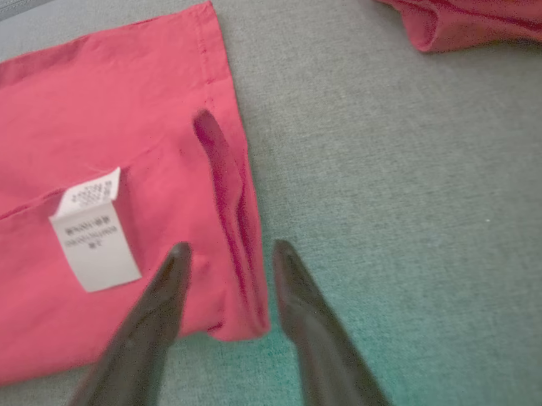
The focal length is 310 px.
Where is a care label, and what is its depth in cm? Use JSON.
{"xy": [86, 223], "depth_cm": 13.0}
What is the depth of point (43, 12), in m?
0.298
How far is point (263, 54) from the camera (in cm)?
19.1
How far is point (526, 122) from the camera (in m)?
0.142
